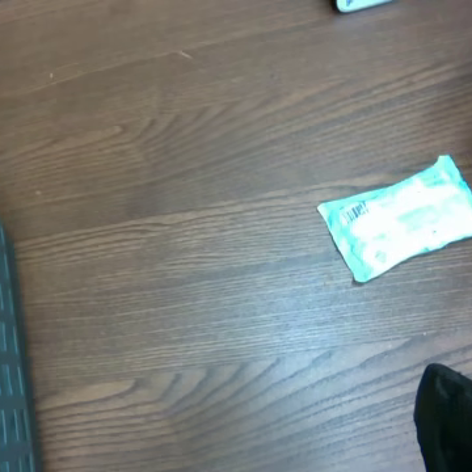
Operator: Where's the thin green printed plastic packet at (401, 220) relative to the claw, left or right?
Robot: Easy: right.
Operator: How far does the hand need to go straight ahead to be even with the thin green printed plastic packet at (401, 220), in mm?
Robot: The thin green printed plastic packet at (401, 220) is 300 millimetres ahead.
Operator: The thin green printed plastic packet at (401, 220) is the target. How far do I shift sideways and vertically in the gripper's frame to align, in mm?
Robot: Aligning the claw with the thin green printed plastic packet at (401, 220) in the gripper frame takes 208 millimetres to the right and 92 millimetres down.
